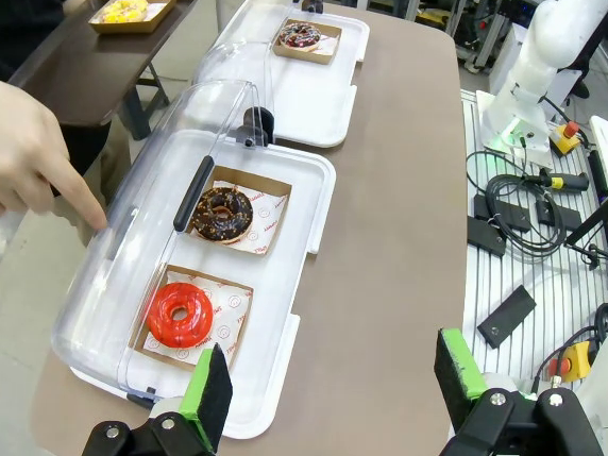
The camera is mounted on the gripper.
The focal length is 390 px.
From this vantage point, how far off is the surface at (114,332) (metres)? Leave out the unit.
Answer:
0.359
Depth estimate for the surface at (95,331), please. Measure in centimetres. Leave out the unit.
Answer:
35.7
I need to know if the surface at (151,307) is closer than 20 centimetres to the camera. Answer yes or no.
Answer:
no
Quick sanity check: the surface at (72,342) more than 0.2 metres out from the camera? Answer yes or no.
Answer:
yes
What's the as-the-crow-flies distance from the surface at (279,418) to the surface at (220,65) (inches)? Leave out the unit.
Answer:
20.2
